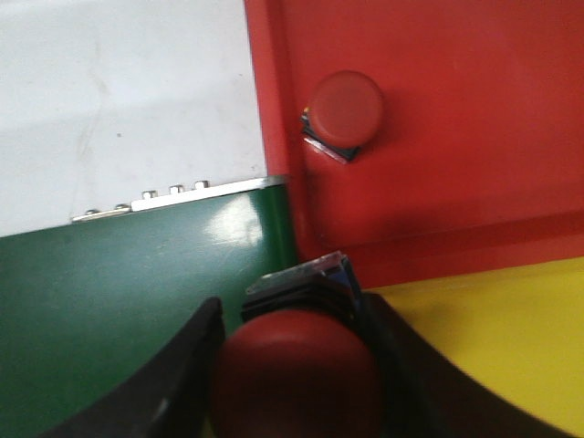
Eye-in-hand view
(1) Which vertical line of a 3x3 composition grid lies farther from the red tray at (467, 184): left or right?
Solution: left
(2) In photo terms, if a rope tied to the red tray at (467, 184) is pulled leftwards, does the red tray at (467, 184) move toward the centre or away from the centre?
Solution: toward the centre
